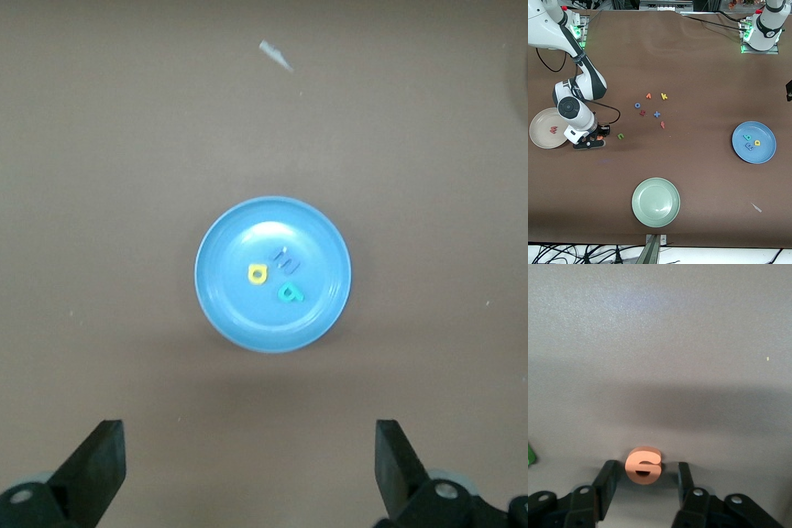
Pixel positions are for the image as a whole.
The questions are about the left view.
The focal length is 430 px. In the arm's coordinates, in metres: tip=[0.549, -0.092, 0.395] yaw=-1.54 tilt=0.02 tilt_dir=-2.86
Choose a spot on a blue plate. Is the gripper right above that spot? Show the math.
Blue plate: at (241, 318)
Spot straight below the gripper: (269, 285)
Offset right in the image ≈ -0.037 m
Offset up in the image ≈ -0.042 m
Image right, in the arm's axes = (cos(yaw), sin(yaw)) = (cos(-1.54), sin(-1.54)) = (0.031, -1.000)
Image up, in the arm's axes = (-sin(yaw), cos(yaw)) = (1.000, 0.031)
Move = offset right * image right + offset up * image up = -0.037 * (0.031, -1.000) + (-0.042) * (1.000, 0.031) = (-0.043, 0.036) m
Goal = tip + move = (0.549, -0.092) + (-0.043, 0.036) = (0.506, -0.056) m
Distance to move = sqrt((-0.043)^2 + 0.036^2) = 0.056 m
Lined up (within 0.02 m)? 0.056 >= 0.02, so no
